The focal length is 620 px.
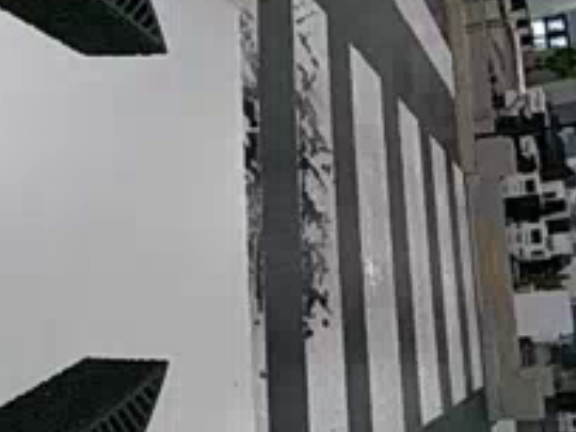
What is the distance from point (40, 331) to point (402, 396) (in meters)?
3.410

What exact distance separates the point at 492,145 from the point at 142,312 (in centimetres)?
658.2

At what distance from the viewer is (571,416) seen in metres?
13.388

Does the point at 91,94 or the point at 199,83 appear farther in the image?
the point at 199,83

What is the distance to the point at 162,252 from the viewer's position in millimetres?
560

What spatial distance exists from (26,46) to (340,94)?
2854 mm

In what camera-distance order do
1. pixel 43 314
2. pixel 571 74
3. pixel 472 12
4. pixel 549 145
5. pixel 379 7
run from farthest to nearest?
pixel 571 74
pixel 549 145
pixel 472 12
pixel 379 7
pixel 43 314

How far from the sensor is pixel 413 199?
437.9cm

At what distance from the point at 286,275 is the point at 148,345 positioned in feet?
6.306

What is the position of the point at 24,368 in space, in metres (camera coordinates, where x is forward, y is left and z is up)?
(0.424, 0.166, -0.098)

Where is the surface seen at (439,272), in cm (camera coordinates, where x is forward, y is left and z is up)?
(478.6, -120.7, -45.2)

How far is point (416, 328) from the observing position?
13.177ft

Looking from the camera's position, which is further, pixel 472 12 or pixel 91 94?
pixel 472 12

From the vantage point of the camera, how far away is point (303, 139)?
272.8 centimetres

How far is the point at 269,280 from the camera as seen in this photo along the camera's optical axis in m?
2.312

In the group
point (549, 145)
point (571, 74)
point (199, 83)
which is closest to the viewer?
point (199, 83)

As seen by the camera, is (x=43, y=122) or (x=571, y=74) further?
(x=571, y=74)

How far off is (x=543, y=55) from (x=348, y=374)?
1308.3cm

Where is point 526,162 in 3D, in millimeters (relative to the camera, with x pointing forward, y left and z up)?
(8798, -3581, 806)

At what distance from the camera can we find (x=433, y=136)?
17.272ft

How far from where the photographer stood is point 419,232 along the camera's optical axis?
437.1cm

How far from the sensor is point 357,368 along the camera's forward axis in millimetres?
2989

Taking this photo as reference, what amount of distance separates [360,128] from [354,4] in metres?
0.811
